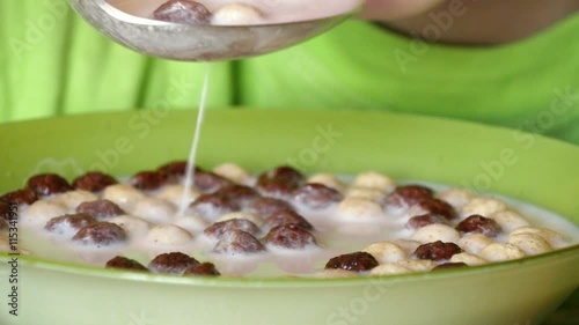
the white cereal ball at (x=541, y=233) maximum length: 1.2 centimeters
